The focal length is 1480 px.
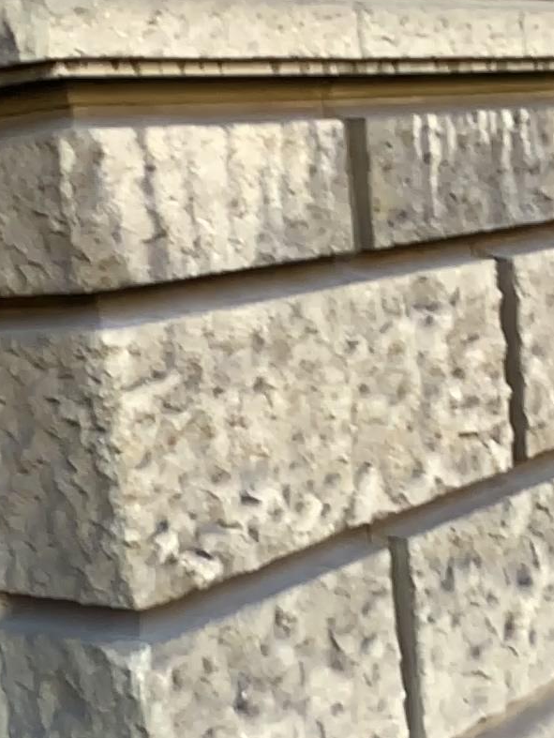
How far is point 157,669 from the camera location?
7.90 ft

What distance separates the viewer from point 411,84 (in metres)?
2.89

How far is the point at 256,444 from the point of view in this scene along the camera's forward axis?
257 centimetres

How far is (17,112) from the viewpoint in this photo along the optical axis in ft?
7.86

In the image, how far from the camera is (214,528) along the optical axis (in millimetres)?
2509

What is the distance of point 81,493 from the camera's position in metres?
2.48

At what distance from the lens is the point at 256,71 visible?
8.45 ft

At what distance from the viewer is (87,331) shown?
247cm

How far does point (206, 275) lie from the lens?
259 centimetres
